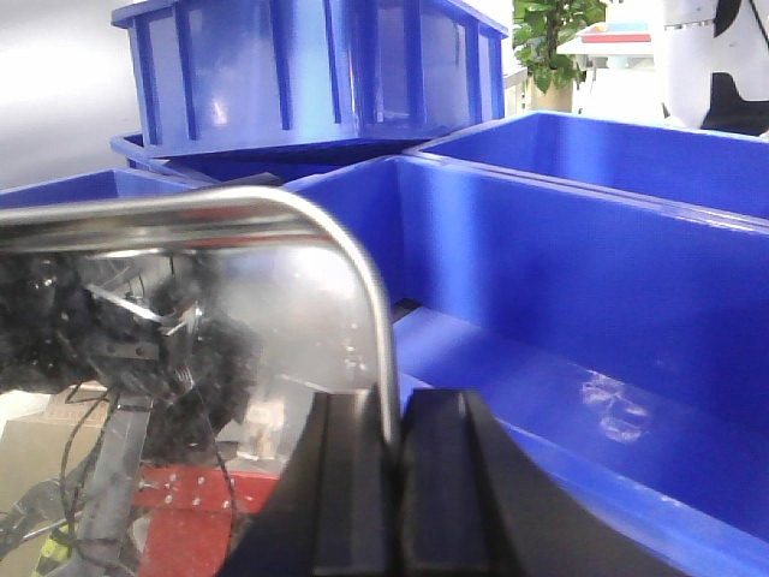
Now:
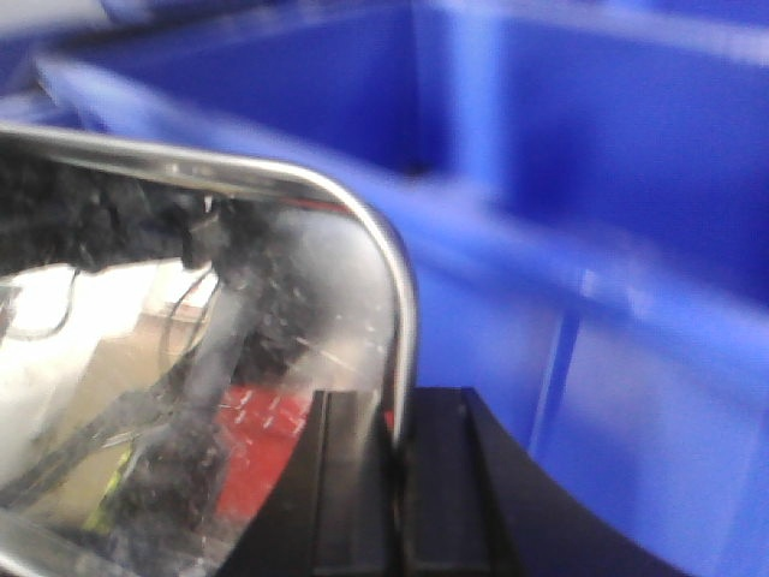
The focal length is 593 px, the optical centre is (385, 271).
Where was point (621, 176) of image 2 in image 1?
[585, 309]
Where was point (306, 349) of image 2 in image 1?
hidden
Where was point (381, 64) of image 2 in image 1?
[372, 219]
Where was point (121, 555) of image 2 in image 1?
out of view
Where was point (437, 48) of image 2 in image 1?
[420, 203]
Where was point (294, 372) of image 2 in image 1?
hidden
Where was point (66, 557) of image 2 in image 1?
out of view
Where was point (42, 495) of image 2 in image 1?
out of view
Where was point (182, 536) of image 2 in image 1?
out of view
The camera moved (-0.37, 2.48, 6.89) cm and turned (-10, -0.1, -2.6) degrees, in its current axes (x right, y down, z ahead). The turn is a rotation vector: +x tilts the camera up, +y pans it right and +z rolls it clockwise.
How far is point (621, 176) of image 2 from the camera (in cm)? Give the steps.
Same point in image 1: (585, 309)
Lens distortion: small
With the camera's turn undone = (585, 309) rotated by (10, 0.1, 2.6) degrees = (587, 214)
Parallax in y = 214 - 176 = 38 px
Pixels from centre = 214 - 271 = -57 px
Depth = (focal length · move down - pixels from centre · move ahead) / parallax = (593 · 2.48 - (-57) · 6.89) / 38 = (1470.64 - (-392.73)) / 38 = 1863.37 / 38 = 49.0 cm
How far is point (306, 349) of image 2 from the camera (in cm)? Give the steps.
Same point in image 1: hidden, so can't triangulate
Depth by eye ≈ 14.5 cm
